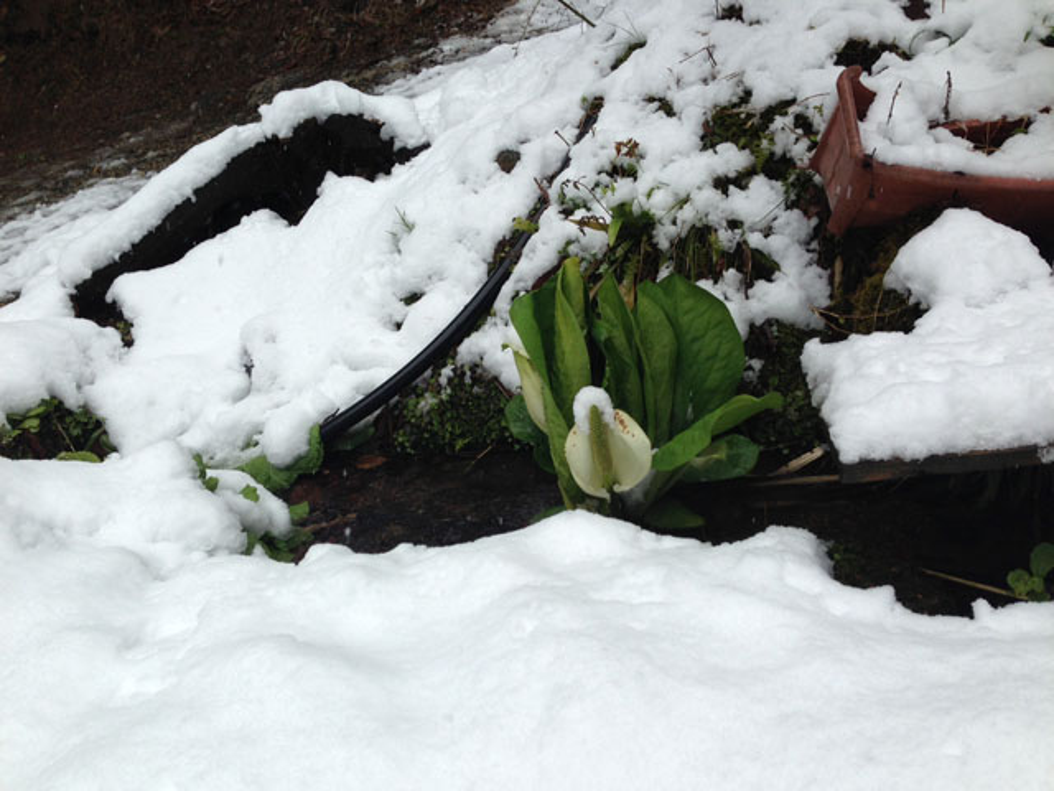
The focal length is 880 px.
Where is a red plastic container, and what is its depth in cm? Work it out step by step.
Pixel: (911, 183)
Edge pixels: (817, 150), (1053, 218)
Span in the image = sqrt((1053 - 817)^2 + (218 - 150)^2) = 246 px
Real span ≈ 24.4 cm
Depth = focal length * real span / span in the image = 880 * 24.4 / 246 = 87.3 cm
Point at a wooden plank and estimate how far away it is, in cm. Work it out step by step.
Pixel: (941, 465)
Edge pixels: (840, 473), (1038, 455)
Span in the image = sqrt((1038 - 840)^2 + (473 - 455)^2) = 199 px
Real span ≈ 16.7 cm
Depth = focal length * real span / span in the image = 880 * 16.7 / 199 = 73.8 cm
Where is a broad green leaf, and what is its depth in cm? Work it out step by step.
Pixel: (656, 361)
Edge pixels: (649, 282), (662, 442)
Span in the image = sqrt((662 - 649)^2 + (442 - 282)^2) = 161 px
Real span ≈ 15.7 cm
Depth = focal length * real span / span in the image = 880 * 15.7 / 161 = 85.8 cm
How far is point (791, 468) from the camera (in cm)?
92.1
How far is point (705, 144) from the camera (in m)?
1.10
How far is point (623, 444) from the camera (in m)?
0.81
